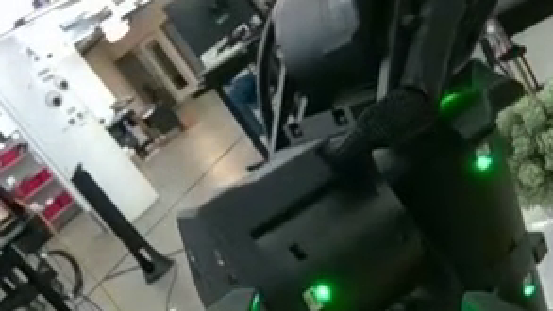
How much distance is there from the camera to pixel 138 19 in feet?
18.03

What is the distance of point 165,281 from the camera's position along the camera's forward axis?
4.05 metres

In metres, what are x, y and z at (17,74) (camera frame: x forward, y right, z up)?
(4.844, -1.974, 0.611)

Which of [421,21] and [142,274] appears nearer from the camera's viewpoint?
[421,21]

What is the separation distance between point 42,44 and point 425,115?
542.0 cm

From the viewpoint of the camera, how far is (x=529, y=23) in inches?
37.49

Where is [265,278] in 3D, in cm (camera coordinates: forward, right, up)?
(17.2, -0.3, -3.5)

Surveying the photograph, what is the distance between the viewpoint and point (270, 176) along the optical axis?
0.620ft

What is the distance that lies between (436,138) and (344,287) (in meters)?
0.06

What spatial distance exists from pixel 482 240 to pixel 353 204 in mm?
53

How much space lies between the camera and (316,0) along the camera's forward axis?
0.21 m

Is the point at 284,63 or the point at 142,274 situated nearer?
the point at 284,63

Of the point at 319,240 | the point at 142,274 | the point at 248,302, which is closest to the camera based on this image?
the point at 248,302

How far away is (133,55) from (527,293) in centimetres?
557.0

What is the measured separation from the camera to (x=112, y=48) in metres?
5.49

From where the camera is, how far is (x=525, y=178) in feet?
1.79

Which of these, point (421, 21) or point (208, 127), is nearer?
point (421, 21)

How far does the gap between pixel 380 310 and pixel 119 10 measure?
5.59 metres

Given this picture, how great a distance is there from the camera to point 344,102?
0.21 metres

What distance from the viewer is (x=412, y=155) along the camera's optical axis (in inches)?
7.85

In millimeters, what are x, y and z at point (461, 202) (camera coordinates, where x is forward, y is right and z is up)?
(202, 62, -16)

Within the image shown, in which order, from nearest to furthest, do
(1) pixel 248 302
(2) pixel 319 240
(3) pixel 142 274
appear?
(1) pixel 248 302 → (2) pixel 319 240 → (3) pixel 142 274

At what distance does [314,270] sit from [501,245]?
0.255 ft
